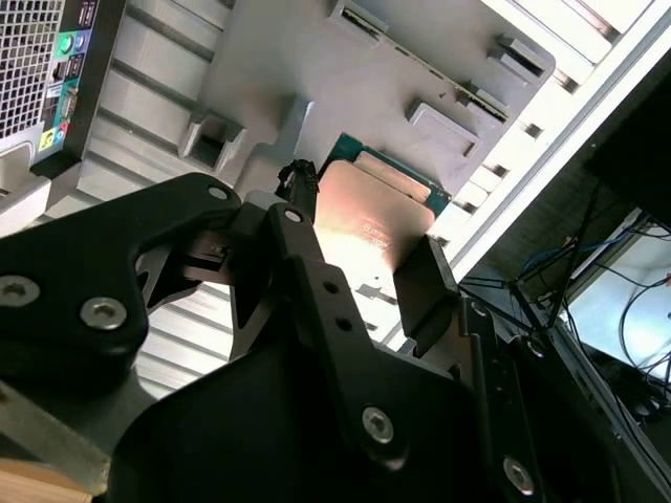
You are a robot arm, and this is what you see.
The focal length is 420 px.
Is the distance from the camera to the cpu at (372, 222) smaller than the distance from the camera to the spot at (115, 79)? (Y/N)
Y

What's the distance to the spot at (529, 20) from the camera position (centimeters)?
Roughly 28.7 centimeters from the viewpoint.

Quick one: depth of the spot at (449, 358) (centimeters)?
Roughly 10.6 centimeters.

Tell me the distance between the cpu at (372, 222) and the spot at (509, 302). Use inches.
It comes to 51.0 inches.

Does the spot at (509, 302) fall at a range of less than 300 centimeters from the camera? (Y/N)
Y

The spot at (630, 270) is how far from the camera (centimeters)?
Approximately 124.2 centimeters.

